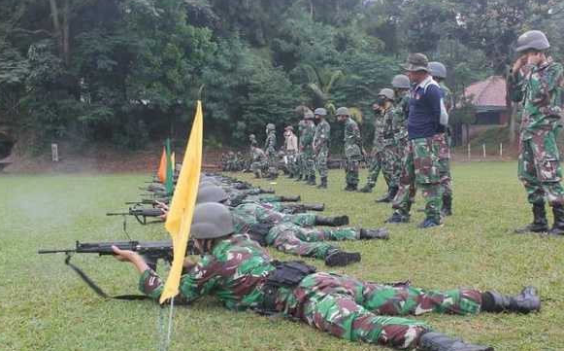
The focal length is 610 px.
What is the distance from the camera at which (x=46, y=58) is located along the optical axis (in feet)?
84.2

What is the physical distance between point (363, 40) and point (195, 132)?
31.5 meters

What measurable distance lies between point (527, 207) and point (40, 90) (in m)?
23.5

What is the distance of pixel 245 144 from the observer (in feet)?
99.6

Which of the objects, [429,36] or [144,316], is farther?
[429,36]

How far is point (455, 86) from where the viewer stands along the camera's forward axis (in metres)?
31.1

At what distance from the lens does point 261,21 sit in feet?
105

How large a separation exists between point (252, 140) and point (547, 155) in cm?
1609

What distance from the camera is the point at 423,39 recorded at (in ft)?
103

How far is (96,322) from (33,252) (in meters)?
3.03

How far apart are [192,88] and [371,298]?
2517 centimetres

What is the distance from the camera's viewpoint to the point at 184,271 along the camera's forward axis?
178 inches

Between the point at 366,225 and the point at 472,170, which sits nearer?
the point at 366,225

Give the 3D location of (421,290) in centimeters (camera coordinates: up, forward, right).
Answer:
(-75, 398, 92)

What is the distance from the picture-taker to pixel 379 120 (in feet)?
39.7

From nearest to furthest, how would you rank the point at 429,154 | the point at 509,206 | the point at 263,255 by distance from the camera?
the point at 263,255 → the point at 429,154 → the point at 509,206

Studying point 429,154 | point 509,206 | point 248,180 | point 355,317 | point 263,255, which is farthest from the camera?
point 248,180

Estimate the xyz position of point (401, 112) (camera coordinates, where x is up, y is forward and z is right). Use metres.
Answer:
(0.99, 9.49, 1.87)

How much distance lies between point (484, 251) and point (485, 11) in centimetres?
2500

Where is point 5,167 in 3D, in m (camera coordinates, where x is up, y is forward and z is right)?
(0.33, 26.41, -11.90)

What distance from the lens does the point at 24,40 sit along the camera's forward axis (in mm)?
27457

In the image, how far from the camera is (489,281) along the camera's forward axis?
4633 millimetres

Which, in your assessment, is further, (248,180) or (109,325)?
(248,180)
